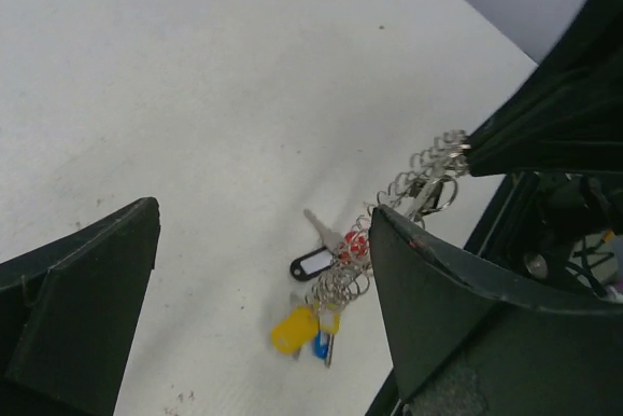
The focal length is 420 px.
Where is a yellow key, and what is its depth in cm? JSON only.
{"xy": [298, 329], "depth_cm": 33.8}
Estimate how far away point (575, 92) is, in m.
0.179
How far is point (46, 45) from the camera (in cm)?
39.0
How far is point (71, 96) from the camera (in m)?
0.376
